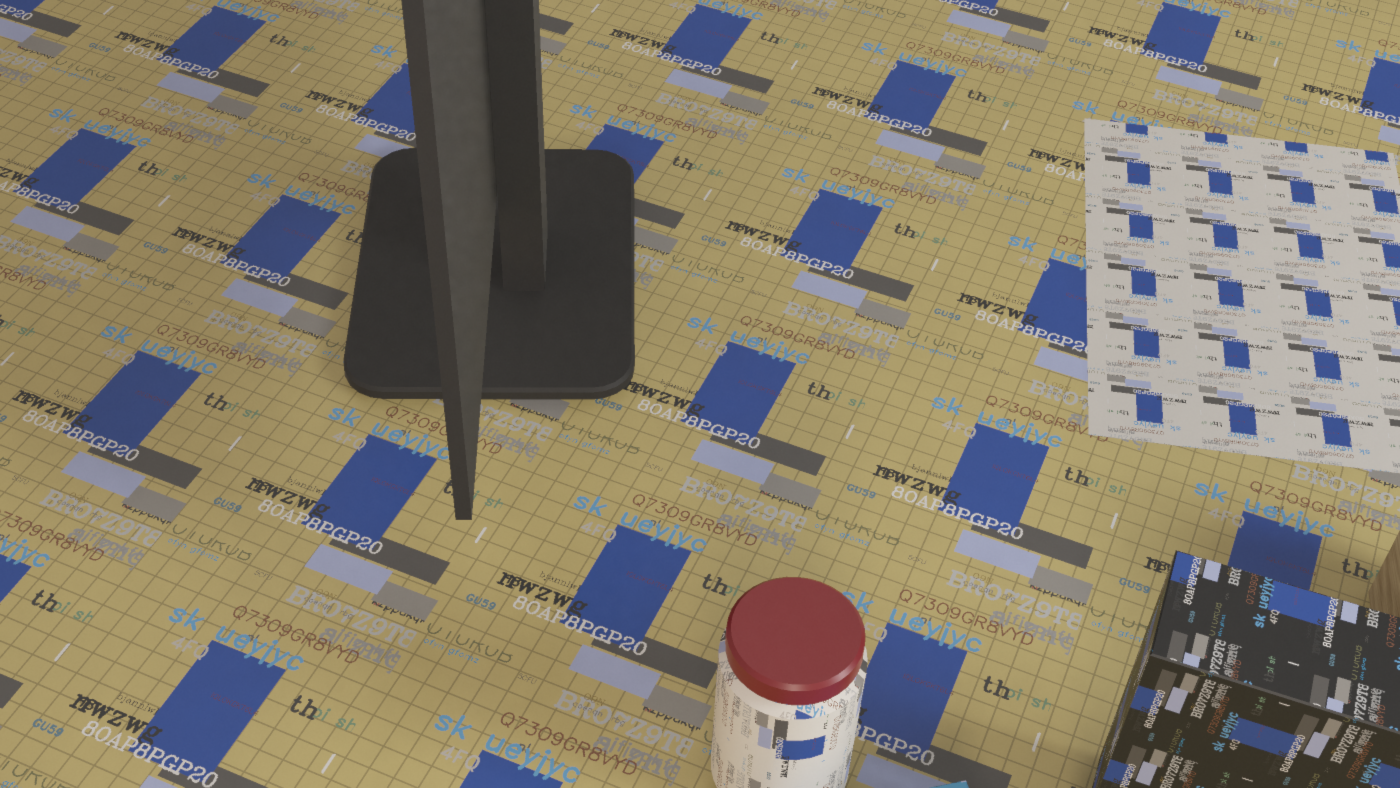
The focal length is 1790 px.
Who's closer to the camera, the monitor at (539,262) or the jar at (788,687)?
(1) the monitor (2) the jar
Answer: (2) the jar
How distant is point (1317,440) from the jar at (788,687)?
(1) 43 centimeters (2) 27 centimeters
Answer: (1) 43 centimeters
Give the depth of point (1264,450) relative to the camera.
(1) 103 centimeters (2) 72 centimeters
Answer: (1) 103 centimeters
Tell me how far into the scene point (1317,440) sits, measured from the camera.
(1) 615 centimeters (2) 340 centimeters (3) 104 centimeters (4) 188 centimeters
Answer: (3) 104 centimeters
